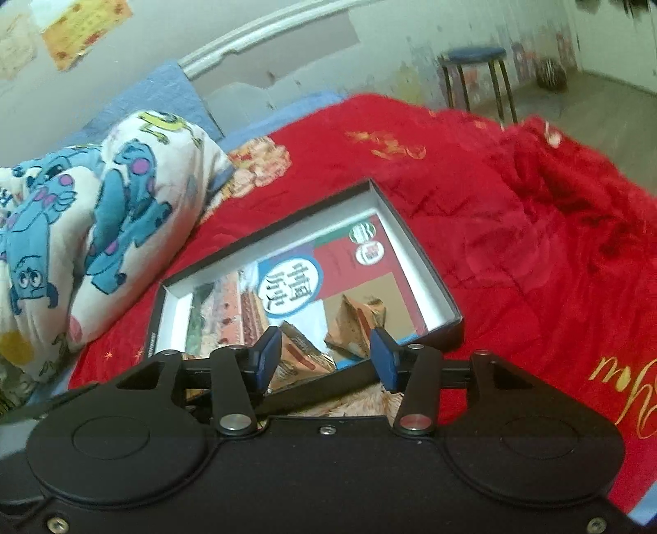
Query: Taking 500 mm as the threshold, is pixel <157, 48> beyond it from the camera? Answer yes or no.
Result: Yes
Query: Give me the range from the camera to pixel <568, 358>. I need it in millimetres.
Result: About 159 mm
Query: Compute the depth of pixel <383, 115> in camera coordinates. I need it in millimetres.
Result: About 589 mm
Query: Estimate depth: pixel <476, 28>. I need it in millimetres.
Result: About 1187 mm
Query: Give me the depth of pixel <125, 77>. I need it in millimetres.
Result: About 842 mm
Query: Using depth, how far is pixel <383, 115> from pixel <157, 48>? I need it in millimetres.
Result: About 954 mm
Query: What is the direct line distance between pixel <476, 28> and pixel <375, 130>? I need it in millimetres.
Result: About 1430 mm
